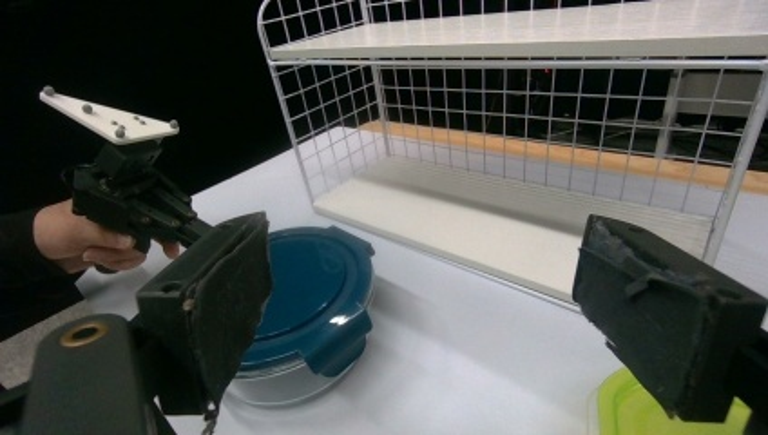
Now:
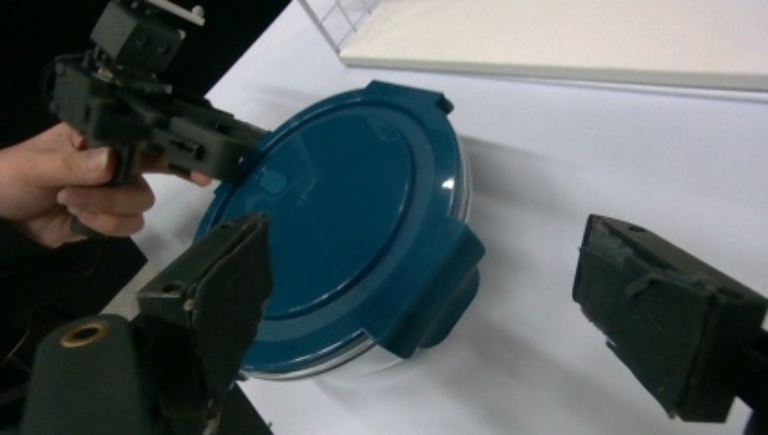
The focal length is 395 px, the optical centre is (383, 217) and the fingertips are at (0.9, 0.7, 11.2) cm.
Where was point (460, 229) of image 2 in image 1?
[363, 309]
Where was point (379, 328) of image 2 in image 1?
[306, 349]
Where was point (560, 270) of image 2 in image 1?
[413, 365]
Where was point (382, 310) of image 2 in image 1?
[309, 342]
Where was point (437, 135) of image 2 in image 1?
[362, 265]
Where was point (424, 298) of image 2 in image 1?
[334, 339]
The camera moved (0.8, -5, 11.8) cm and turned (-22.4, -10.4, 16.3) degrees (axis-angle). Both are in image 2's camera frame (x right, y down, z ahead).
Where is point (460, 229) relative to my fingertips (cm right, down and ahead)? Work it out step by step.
Match in image 1: (363, 309)
Lens distortion: small
Without the rotation = (363, 309) rotated by (22.4, 10.4, -16.3) degrees = (439, 146)
Disparity in y = 146 − 229 = -83 px
Pixels from centre = 146 − 217 = -71 px
Depth = (focal length × move down − pixels from centre × move ahead) / disparity = (395 × (-5) − (-71) × 11.8) / (-83) = (-1975 − (-837.8)) / (-83) = -1137.2 / (-83) = 13.7 cm
Right of the camera = (x − centre x) × depth / focal length = (460 − 383) × 13.7 / 395 = 2.7 cm
Down from the camera = (y − centre y) × depth / focal length = (229 − 217) × 13.7 / 395 = 0.4 cm
Offset = (right, down, depth) − fingertips = (2.7, 0.4, 13.7) − (0.9, 0.7, 11.2) = (1.8, -0.3, 2.5) cm
Is that point where the fingertips would close? no
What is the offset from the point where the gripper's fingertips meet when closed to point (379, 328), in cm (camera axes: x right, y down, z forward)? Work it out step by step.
Match in image 1: (306, 349)
Lens distortion: small
Without the rotation = (306, 349) rotated by (22.4, 10.4, -16.3) degrees = (397, 196)
Disparity in y = 196 − 328 = -132 px
Pixels from centre = 196 − 217 = -21 px
Depth = (focal length × move down − pixels from centre × move ahead) / disparity = (395 × (-5) − (-21) × 11.8) / (-132) = (-1975 − (-247.8)) / (-132) = -1727.2 / (-132) = 13.1 cm
Right of the camera = (x − centre x) × depth / focal length = (379 − 383) × 13.1 / 395 = -0.1 cm
Down from the camera = (y − centre y) × depth / focal length = (328 − 217) × 13.1 / 395 = 3.7 cm
Offset = (right, down, depth) − fingertips = (-0.1, 3.7, 13.1) − (0.9, 0.7, 11.2) = (-1.0, 3.0, 1.9) cm
Is that point where the fingertips would close? no
